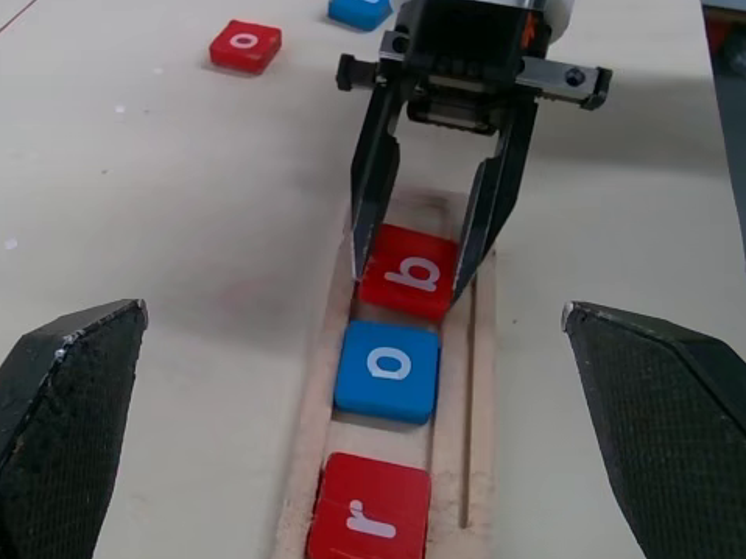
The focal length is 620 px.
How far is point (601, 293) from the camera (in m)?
0.222
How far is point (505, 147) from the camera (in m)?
0.204
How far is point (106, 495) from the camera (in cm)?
8.4
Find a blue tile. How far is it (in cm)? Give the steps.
Location: (388, 366)
Endpoints: (340, 363), (436, 379)
Size in the image = sqrt((436 - 340)**2 + (379 - 363)**2) = 97 px
True size ~ 3.1 cm
Depth = focal length * true size / size in the image = 620 * 3.1 / 97 = 19.8 cm
